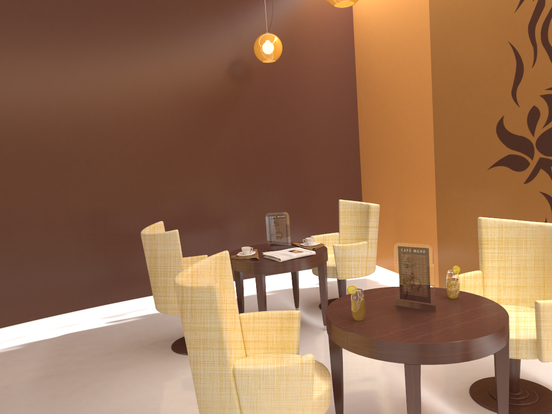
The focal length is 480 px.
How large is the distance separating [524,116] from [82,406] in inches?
144

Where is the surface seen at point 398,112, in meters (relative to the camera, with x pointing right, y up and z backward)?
(1.31, 1.01, -5.11)

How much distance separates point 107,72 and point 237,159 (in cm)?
165

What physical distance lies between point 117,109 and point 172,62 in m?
0.79

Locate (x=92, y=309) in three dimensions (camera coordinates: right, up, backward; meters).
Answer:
(-1.91, -1.07, -4.99)

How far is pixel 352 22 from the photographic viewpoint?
19.2 feet

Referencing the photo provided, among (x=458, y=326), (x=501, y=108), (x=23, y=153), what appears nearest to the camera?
(x=458, y=326)

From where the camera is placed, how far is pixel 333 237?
16.3ft

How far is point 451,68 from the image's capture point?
167 inches

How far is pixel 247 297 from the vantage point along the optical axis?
5242mm

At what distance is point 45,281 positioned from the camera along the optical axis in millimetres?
4633

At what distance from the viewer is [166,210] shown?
17.1 ft

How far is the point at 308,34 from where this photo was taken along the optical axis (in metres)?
5.70

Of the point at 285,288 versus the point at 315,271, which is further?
the point at 285,288

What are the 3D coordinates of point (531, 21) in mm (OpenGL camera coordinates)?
(1809, 1312, -3388)

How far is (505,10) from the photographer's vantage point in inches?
142

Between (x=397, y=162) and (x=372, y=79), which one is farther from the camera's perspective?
(x=372, y=79)

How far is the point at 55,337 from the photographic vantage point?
4.38 m

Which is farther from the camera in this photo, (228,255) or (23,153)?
(23,153)

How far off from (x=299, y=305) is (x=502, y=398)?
8.75 feet

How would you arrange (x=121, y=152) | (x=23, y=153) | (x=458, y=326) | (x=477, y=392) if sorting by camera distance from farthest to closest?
1. (x=121, y=152)
2. (x=23, y=153)
3. (x=477, y=392)
4. (x=458, y=326)

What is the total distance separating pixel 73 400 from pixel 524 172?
356cm

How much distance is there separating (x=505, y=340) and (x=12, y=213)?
421 cm
